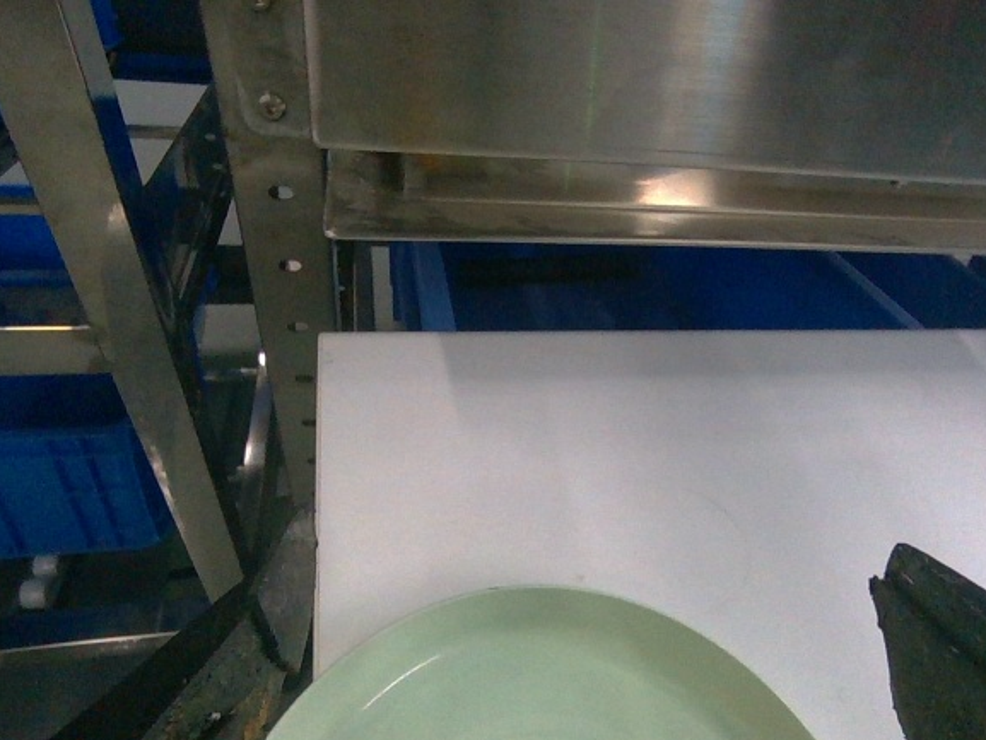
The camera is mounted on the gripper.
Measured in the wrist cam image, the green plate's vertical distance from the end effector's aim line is 120 millimetres down.
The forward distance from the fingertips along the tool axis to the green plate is 71 millimetres.
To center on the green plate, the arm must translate left.
